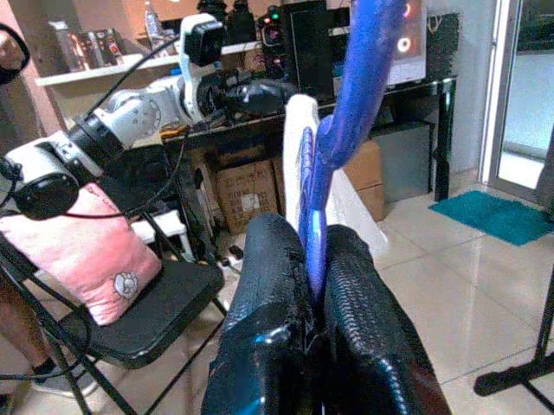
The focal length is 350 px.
1. What's the camera's distance to the spot at [130, 339]?
860 mm
2. Which object has the greater depth, the spot at [23, 175] or the spot at [138, 271]?
the spot at [138, 271]
3. What distance separates the spot at [41, 256] from the camera?
850 mm
4. Which is closest to the camera between the spot at [109, 118] and the spot at [280, 281]?
the spot at [280, 281]
5. i need the depth for the spot at [541, 373]
927 mm
6. How long would a straight line from the spot at [138, 271] to the spot at [109, 118] be?
656 mm
